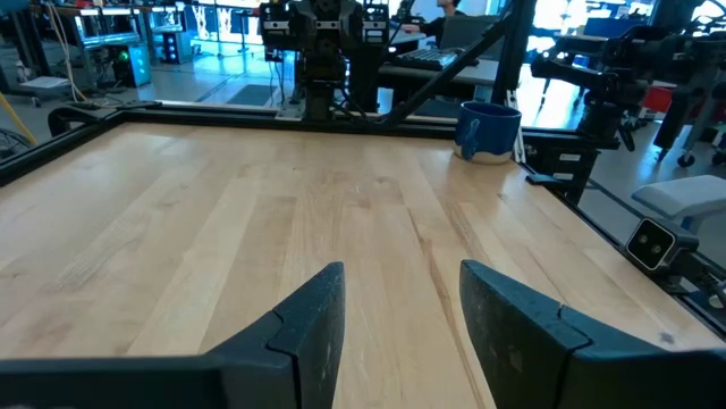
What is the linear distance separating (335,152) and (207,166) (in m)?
0.204

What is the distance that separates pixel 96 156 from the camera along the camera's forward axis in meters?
0.535

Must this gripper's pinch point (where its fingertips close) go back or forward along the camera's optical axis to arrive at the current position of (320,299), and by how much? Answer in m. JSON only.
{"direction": "back", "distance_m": 0.030}

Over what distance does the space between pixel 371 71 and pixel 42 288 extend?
1.003 m

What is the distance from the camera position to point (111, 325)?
0.264m

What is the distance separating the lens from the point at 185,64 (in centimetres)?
451.4

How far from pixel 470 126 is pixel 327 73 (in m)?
0.283

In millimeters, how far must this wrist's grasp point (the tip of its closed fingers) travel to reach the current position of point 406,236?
296

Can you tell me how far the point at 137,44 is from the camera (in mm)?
3604

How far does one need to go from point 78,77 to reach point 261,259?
425.4cm

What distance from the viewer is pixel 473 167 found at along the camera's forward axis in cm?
61.6

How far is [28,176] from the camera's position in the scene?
0.460m

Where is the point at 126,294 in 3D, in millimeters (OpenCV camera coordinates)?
(-193, 69, 293)

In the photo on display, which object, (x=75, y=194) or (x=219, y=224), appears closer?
(x=219, y=224)

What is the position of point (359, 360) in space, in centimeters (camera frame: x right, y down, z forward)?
(-0.5, 10.4, 25.2)

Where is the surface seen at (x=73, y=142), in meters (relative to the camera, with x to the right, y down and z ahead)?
(-0.447, -0.101, 0.554)

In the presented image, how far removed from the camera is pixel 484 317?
3.48 inches

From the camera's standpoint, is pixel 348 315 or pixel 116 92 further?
pixel 116 92

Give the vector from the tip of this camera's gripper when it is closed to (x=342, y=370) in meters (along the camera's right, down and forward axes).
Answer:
(-0.026, 0.089, 0.135)

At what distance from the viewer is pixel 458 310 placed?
30.4cm

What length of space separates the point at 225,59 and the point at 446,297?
498.9cm

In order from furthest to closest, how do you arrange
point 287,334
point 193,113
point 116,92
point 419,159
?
point 116,92
point 193,113
point 419,159
point 287,334

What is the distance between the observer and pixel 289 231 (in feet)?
1.300

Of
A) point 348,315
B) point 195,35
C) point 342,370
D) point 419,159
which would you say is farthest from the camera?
point 195,35

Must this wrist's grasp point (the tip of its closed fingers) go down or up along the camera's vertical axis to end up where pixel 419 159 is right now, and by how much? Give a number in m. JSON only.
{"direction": "up", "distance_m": 0.103}

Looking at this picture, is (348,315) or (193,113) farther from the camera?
(193,113)

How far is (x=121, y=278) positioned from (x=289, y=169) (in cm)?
28.0
